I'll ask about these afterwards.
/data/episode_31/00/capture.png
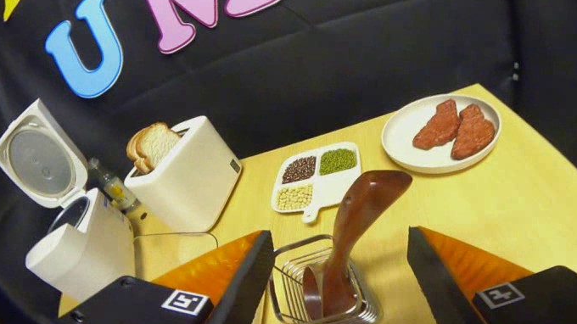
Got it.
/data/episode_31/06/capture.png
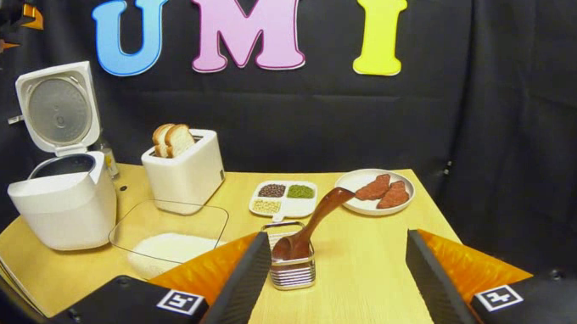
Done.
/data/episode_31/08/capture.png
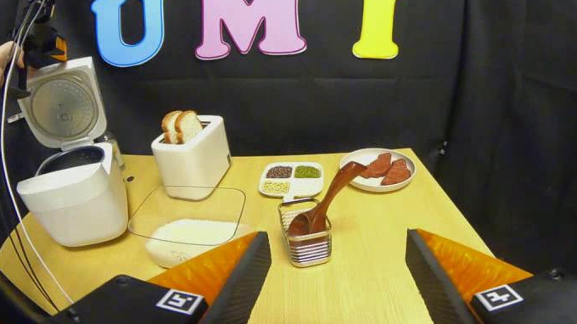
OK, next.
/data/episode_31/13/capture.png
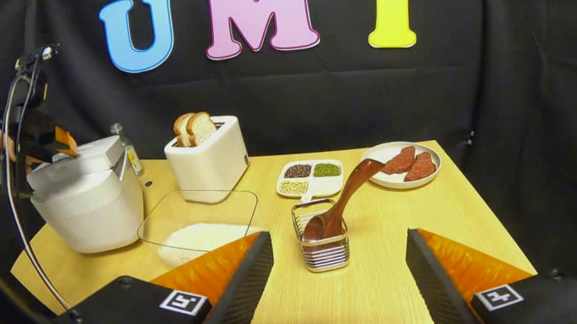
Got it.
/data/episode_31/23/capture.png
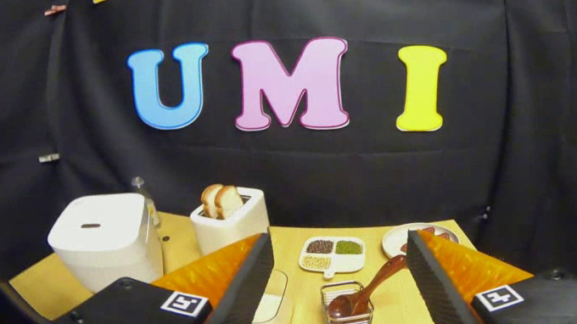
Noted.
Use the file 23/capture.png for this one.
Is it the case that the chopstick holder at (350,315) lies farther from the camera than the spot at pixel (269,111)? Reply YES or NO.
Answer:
NO
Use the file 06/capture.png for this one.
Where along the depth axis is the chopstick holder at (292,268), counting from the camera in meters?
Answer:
~0.391 m
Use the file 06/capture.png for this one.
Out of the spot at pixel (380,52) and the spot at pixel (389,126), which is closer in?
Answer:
the spot at pixel (380,52)
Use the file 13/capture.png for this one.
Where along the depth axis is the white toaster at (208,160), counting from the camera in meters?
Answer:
~0.587 m
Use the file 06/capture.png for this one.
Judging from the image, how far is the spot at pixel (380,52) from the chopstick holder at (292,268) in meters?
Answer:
~0.729 m
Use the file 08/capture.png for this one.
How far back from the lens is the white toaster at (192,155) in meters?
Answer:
~0.588 m
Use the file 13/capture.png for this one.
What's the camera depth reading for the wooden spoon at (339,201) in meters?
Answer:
~0.396 m
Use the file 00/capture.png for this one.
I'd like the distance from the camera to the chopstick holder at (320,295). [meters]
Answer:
~0.205 m
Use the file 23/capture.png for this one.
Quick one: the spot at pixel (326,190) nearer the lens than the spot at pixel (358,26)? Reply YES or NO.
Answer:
NO
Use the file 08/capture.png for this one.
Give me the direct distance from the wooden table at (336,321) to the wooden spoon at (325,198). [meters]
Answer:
~0.228 m
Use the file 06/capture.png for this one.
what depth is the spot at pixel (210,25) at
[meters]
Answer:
~0.708 m
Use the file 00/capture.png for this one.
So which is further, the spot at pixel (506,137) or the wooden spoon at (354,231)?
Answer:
the spot at pixel (506,137)
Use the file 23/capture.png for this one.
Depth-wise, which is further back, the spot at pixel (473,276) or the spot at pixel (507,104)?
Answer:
the spot at pixel (507,104)
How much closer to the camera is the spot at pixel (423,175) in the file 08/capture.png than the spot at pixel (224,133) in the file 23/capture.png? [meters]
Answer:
0.202 m
